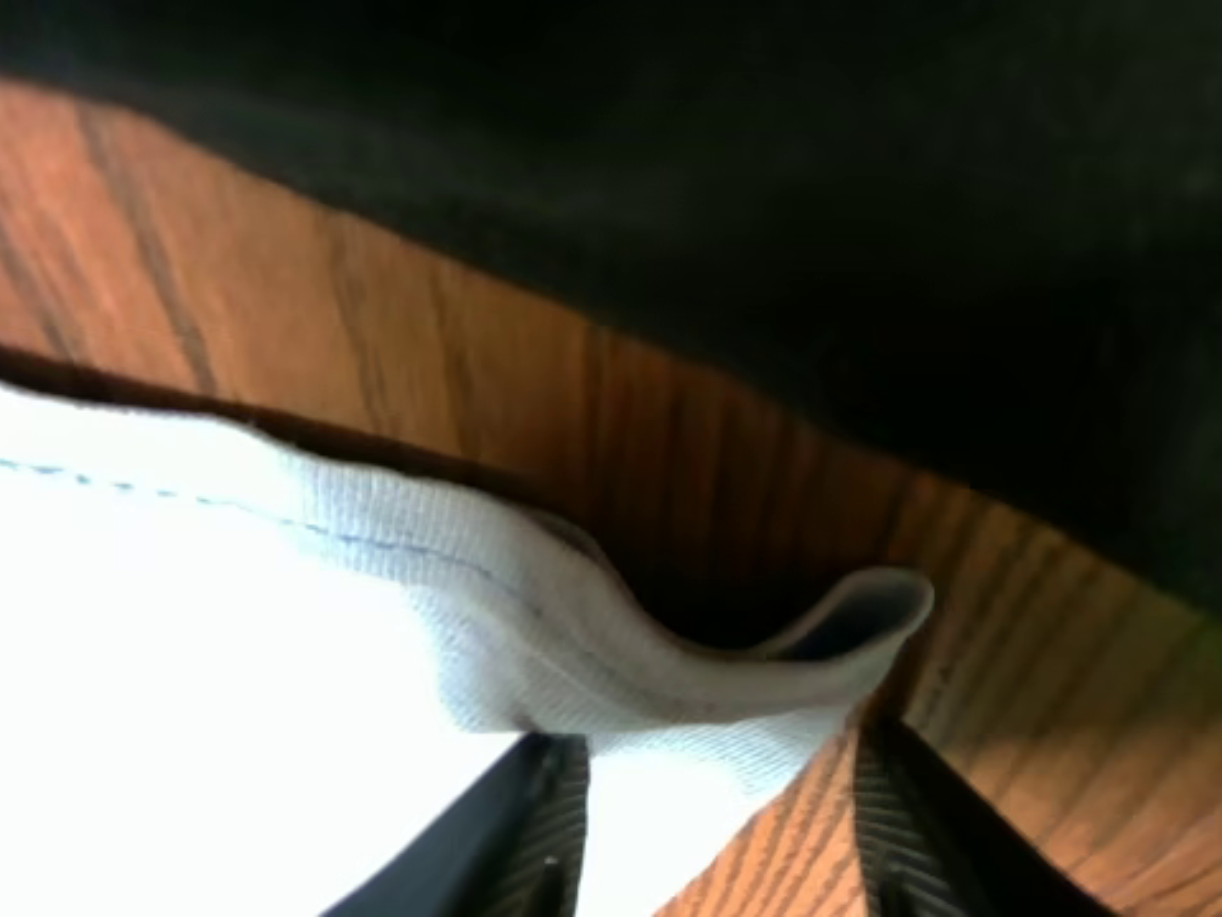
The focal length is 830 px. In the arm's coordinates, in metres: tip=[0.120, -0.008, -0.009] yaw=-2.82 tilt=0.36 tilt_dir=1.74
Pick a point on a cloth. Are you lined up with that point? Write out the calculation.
Cloth: at (248, 635)
Where the gripper would land: (716, 758)
Offset right in the picture ≈ -0.045 m
Offset up in the picture ≈ 0.023 m
Picture right, in the arm's axes = (cos(yaw), sin(yaw)) = (cos(-2.82), sin(-2.82)) = (-0.949, -0.316)
Picture up, in the arm's axes = (-sin(yaw), cos(yaw)) = (0.316, -0.949)
Move = offset right * picture right + offset up * picture up = -0.045 * (-0.949, -0.316) + 0.023 * (0.316, -0.949) = (0.050, -0.008) m
Target = tip + move = (0.120, -0.008) + (0.050, -0.008) = (0.170, -0.016) m
Distance to move = sqrt(0.050^2 + (-0.008)^2) = 0.051 m
Lined up (within 0.02 m)? 0.051 >= 0.02, so no
